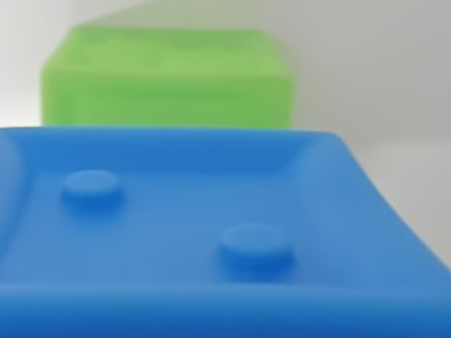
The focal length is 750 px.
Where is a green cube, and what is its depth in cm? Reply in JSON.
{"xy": [108, 75], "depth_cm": 16.3}
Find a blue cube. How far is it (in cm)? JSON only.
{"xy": [184, 335], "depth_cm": 7.1}
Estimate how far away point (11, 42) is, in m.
0.213
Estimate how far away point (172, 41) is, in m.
0.194
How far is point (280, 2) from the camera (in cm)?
20.9
